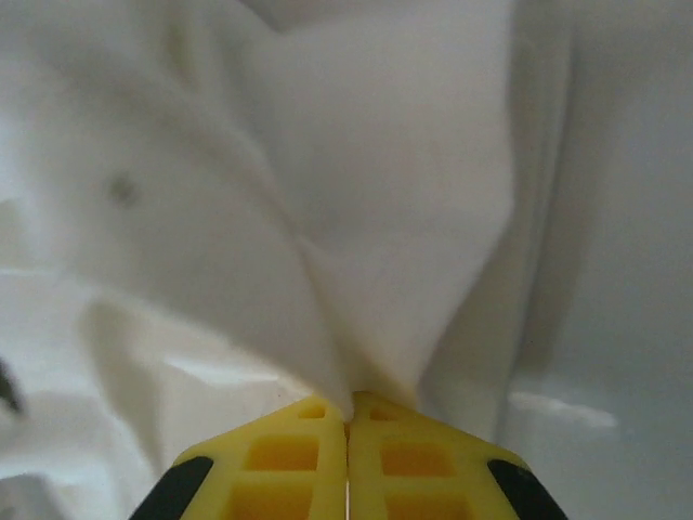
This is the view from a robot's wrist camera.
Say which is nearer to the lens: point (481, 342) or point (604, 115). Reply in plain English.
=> Should be point (604, 115).
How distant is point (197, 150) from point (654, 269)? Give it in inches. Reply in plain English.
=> The distance is about 4.3 inches.
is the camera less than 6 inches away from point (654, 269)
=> Yes.
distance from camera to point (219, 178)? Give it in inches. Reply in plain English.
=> Somewhere near 4.5 inches.
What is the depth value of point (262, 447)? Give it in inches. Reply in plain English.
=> I'd say 2.8 inches.
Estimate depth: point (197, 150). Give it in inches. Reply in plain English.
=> 4.5 inches from the camera.
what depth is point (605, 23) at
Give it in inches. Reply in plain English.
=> It's about 2.7 inches away.
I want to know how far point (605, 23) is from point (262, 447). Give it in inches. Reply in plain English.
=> Somewhere around 3.6 inches.
